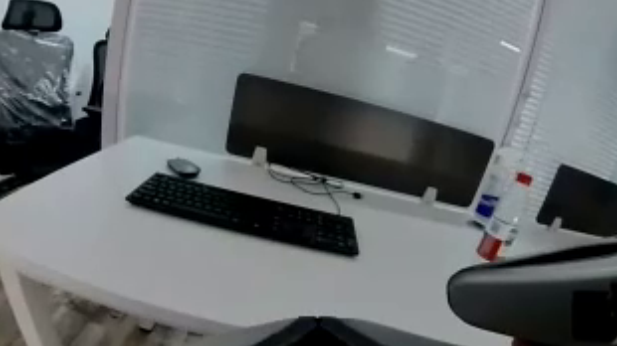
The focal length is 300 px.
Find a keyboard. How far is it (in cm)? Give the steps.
Position in the image: (241, 211)
Edge pixels: (139, 187), (357, 241)
Apparent span = sqrt((357 - 139)^2 + (241 - 187)^2) = 225 px
Real span ≈ 44.2 cm
Depth = focal length * real span / apparent span = 300 * 44.2 / 225 = 58.9 cm
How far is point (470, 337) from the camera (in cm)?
39.4
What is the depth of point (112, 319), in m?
1.03
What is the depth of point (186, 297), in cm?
35.2
